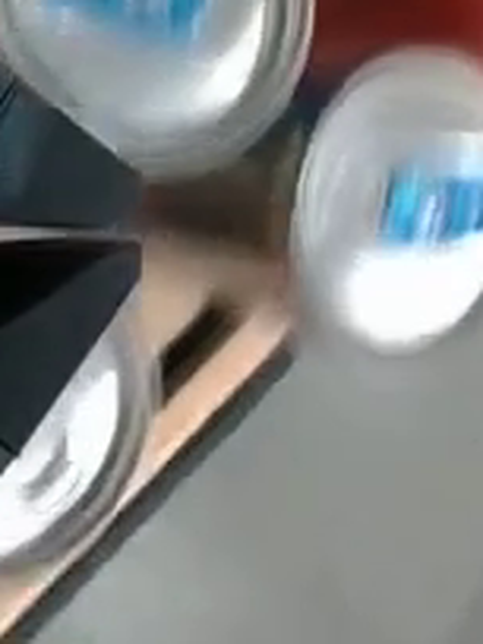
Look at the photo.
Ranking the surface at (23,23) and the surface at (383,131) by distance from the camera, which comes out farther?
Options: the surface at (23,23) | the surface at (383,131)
the surface at (383,131)
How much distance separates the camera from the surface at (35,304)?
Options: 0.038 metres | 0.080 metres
0.080 metres
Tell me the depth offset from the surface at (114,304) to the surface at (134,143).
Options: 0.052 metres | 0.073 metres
0.052 metres
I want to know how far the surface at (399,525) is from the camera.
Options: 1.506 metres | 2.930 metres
1.506 metres
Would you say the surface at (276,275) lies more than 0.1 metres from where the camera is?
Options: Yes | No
Yes
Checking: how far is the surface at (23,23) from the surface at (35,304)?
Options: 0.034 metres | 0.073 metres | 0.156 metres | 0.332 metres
0.073 metres
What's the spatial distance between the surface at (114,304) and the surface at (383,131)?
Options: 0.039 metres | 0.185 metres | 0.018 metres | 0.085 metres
0.085 metres
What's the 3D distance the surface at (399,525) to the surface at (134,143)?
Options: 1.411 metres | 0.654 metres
1.411 metres
